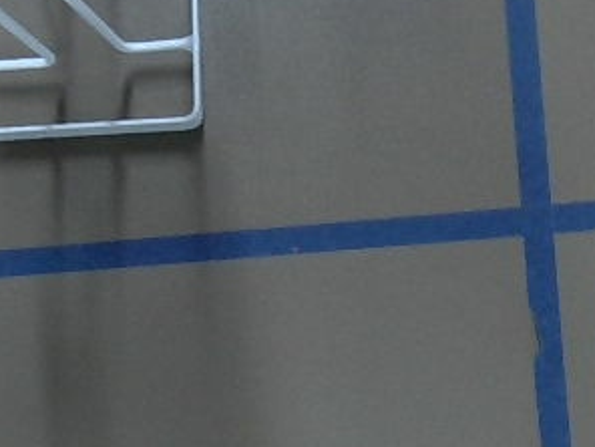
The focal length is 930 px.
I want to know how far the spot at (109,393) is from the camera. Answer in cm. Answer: 32.1
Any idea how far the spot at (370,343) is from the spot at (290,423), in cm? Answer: 3.9
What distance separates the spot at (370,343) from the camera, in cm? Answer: 32.3
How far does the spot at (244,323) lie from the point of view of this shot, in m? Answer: 0.323
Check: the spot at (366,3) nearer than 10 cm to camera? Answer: No.
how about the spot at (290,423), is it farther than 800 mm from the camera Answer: No.
